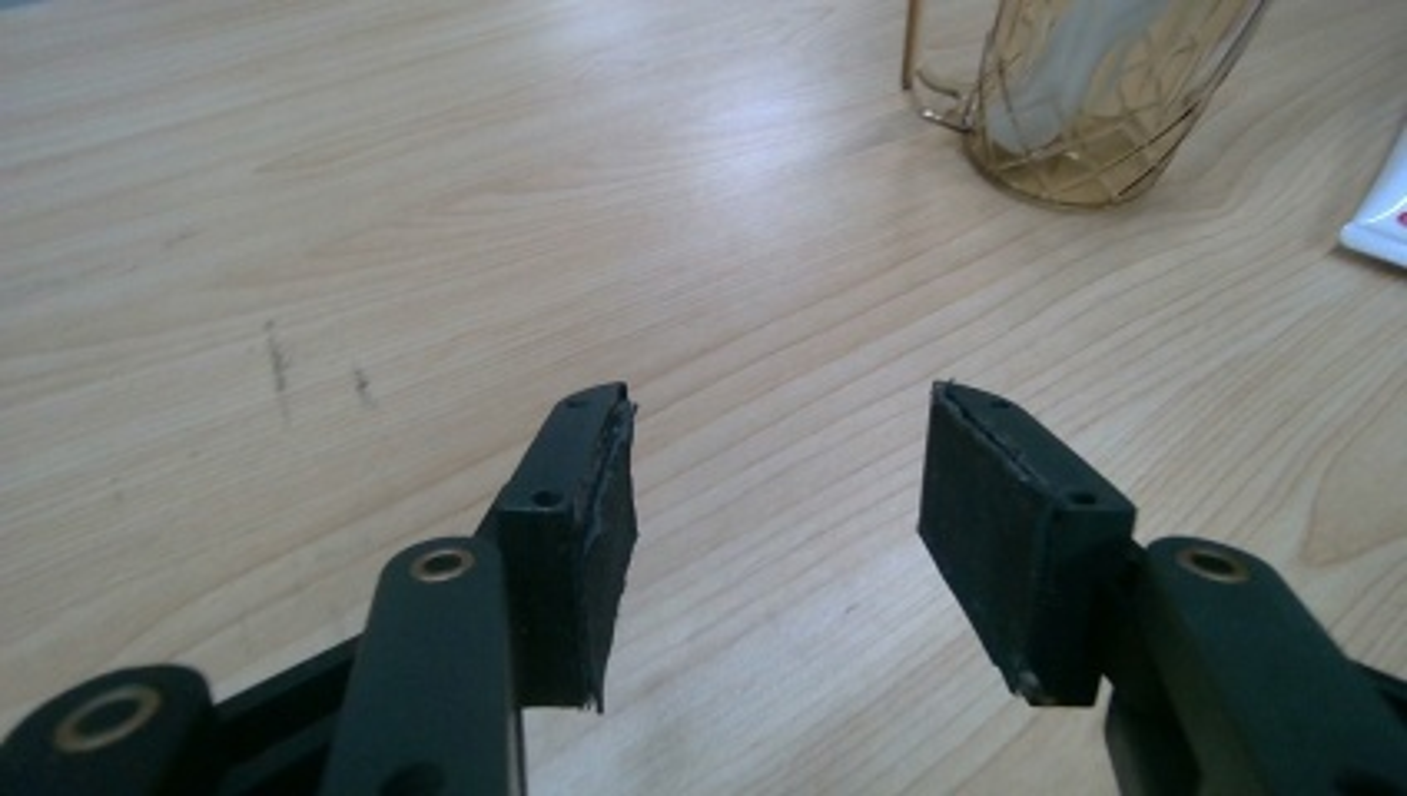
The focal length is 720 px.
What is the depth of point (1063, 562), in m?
0.07
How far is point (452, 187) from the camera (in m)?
0.26
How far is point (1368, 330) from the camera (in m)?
0.22
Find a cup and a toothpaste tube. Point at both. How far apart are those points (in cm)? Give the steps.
Cup: at (1100, 74), depth ≈ 22.1 cm
Toothpaste tube: at (1368, 240), depth ≈ 22.9 cm
Difference in the image plane ≈ 10.3 cm
Depth difference = 22.9 − 22.1 = 0.8 cm
Total distance = √(difference in the image plane² + depth difference²) = √(10.3² + 0.8²) = 10.3 cm
